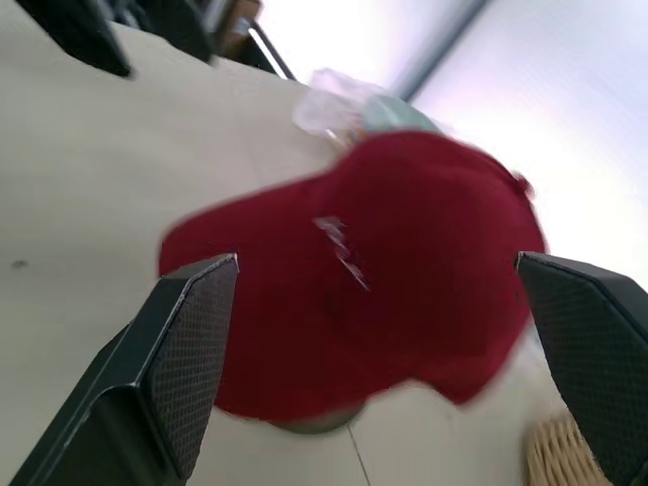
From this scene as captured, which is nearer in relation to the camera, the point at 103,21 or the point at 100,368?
the point at 100,368

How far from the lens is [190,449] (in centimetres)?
7.1

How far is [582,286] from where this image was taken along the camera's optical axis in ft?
0.248

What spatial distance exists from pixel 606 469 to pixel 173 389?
7.6 centimetres

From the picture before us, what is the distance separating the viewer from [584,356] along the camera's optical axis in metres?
0.076

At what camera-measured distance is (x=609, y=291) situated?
7.0cm

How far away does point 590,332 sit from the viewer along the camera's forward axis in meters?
0.073

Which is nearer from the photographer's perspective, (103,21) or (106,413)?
(106,413)

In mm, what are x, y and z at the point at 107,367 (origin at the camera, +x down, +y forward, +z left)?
(19, 60, 32)

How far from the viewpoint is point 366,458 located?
12.08 inches

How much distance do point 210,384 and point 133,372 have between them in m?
0.026

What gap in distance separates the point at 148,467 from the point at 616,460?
79 millimetres

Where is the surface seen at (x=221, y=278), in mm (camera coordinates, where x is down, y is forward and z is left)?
(8, 90, 22)

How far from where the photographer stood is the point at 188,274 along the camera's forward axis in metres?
0.080

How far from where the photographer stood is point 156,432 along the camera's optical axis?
0.061 meters

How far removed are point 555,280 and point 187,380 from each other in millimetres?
78

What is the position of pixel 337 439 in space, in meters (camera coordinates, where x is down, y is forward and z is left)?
(0.150, 0.301, -0.014)

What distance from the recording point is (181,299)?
0.231ft
